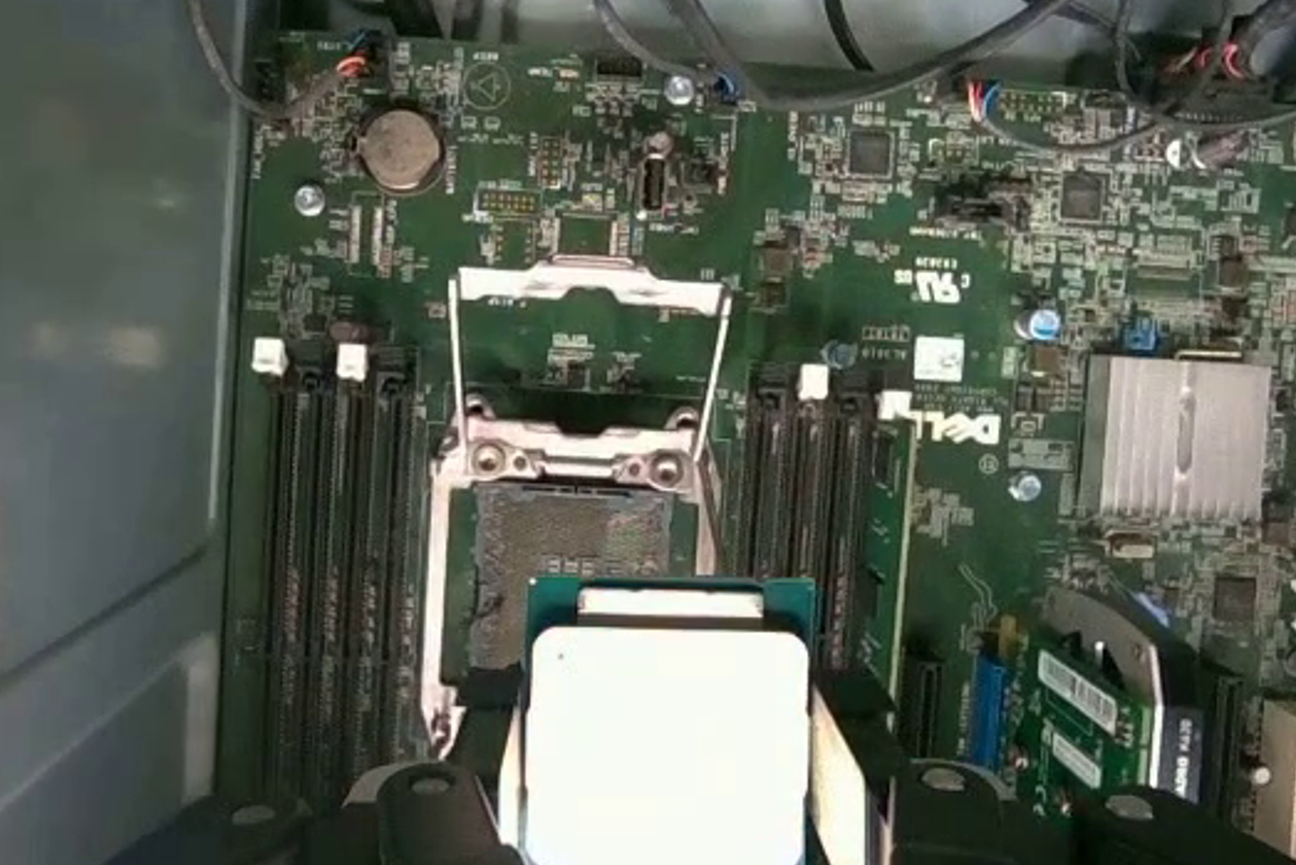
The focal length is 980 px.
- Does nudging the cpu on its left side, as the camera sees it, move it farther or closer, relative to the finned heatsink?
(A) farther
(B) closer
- B
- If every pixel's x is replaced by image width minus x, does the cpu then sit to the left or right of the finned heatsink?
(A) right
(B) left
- A
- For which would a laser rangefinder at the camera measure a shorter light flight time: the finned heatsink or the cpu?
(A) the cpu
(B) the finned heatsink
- A
